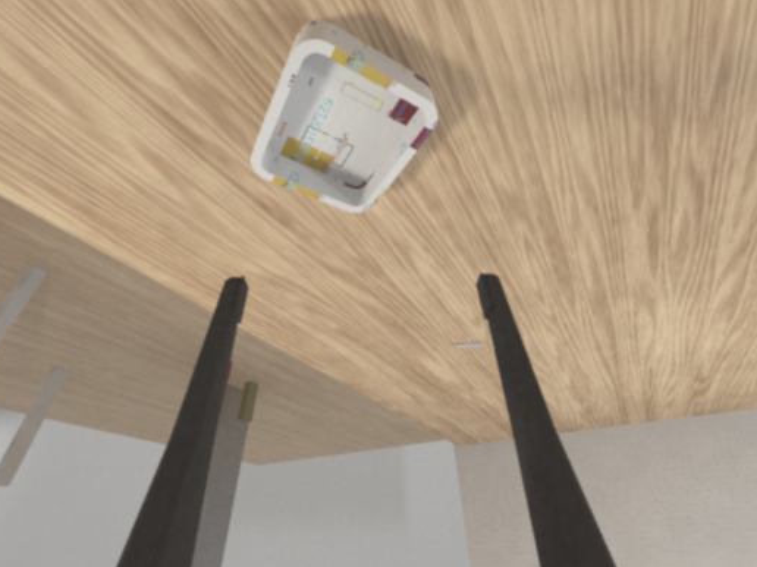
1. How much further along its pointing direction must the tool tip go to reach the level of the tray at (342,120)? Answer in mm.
Around 121mm forward.
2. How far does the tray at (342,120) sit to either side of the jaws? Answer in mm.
From here, 11mm to the left.
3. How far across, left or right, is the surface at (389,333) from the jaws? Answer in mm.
Probably 29mm to the right.
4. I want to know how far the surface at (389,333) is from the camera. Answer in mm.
About 445mm.
